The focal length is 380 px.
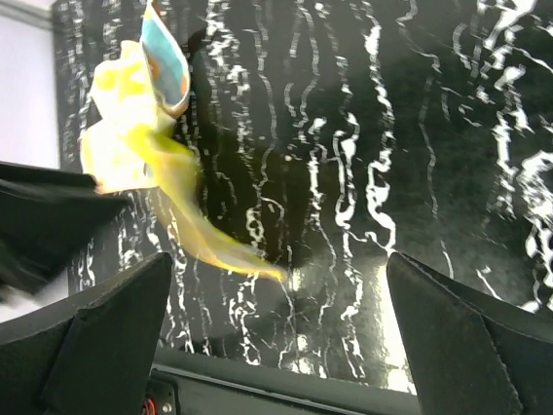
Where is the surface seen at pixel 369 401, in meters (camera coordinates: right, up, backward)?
(0.099, -0.207, -0.398)

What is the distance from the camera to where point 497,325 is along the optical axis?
78 millimetres

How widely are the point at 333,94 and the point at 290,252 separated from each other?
0.188 m

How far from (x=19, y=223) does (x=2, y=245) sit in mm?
15

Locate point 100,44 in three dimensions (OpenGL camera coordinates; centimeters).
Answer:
(-32.9, 30.5, -71.7)

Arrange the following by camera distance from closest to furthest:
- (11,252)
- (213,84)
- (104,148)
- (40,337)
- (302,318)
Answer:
1. (40,337)
2. (11,252)
3. (302,318)
4. (213,84)
5. (104,148)

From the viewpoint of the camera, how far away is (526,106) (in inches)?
12.22

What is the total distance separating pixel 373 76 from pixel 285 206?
0.174 metres

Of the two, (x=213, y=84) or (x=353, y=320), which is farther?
(x=213, y=84)

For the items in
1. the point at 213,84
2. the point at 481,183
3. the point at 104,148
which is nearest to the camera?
the point at 481,183

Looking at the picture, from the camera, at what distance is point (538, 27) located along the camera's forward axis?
30.5cm

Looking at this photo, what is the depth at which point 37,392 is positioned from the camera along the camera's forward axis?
0.069 meters

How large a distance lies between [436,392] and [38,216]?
23.3 cm

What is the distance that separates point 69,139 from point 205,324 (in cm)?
51.3

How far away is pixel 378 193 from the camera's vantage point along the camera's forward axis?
0.389m

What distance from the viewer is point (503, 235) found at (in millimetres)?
321

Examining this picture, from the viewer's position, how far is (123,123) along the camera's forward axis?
583 millimetres

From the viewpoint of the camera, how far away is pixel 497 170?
1.061ft

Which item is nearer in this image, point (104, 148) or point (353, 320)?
point (353, 320)

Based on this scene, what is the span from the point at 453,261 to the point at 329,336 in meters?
0.161

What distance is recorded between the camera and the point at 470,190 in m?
0.336

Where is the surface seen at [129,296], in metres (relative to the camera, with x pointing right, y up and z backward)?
(-0.042, -0.026, -0.110)

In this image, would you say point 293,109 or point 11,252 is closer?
point 11,252
